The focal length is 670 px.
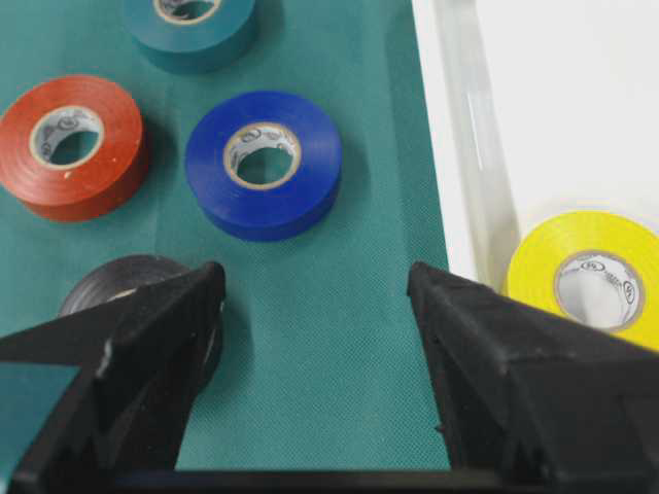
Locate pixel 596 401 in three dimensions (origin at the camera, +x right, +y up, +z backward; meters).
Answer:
(0.033, -0.018, -0.080)

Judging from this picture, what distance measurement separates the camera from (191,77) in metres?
0.360

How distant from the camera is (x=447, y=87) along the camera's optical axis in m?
0.299

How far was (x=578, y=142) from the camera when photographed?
1.074 ft

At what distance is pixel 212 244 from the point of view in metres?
0.321

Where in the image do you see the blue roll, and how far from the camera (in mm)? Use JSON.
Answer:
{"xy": [263, 162], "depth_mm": 337}

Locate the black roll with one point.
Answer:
[124, 288]

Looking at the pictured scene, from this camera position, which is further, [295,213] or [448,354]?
[295,213]

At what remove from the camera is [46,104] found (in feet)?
1.099

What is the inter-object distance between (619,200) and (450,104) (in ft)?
0.307

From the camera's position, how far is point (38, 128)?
330 mm

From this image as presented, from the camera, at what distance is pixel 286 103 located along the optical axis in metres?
0.327

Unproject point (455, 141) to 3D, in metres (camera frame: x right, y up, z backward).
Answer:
(0.055, 0.049, -0.285)

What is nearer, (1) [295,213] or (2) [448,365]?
(2) [448,365]

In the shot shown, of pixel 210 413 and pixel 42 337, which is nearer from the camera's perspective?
pixel 42 337

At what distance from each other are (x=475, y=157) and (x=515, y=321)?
0.231 m

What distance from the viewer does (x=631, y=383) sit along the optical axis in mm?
84

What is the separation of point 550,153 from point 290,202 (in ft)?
0.425

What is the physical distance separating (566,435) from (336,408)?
21.4cm
